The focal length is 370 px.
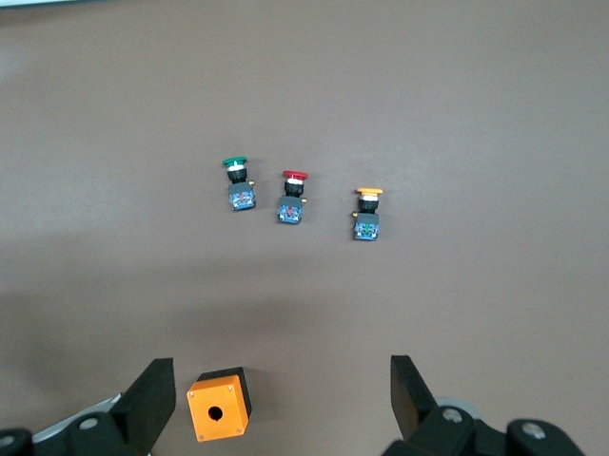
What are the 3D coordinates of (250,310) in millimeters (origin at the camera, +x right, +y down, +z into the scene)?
(-90, 130, 591)

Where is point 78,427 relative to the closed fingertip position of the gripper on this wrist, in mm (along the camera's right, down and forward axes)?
(-53, -4, -62)

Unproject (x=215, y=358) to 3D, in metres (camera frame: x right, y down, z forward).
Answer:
(-0.149, 0.211, 0.599)

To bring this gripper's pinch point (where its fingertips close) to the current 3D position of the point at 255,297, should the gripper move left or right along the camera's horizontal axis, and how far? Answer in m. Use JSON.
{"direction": "left", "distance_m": 0.071}

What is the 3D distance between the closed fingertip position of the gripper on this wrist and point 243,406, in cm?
45.2

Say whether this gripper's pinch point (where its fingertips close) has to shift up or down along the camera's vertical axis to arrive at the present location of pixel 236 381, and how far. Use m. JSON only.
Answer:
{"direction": "down", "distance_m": 0.171}

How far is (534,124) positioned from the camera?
0.550 metres

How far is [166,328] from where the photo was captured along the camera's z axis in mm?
600

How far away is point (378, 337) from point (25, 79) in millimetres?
701

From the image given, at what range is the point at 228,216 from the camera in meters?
0.583

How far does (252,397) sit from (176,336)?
0.160 meters

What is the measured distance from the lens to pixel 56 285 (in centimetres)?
60.5

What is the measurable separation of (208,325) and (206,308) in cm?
2.9

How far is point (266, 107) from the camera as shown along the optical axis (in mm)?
569

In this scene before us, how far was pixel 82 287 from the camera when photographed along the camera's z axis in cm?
60.3

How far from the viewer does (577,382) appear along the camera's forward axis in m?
0.570

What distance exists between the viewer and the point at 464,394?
0.582 m

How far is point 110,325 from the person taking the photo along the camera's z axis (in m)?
0.605

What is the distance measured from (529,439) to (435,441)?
23 millimetres

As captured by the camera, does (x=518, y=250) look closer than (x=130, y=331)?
Yes

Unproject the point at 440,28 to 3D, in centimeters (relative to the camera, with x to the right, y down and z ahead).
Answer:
(20.0, -30.3, 54.8)

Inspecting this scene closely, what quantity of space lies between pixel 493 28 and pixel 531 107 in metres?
0.132

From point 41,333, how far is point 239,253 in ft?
1.201
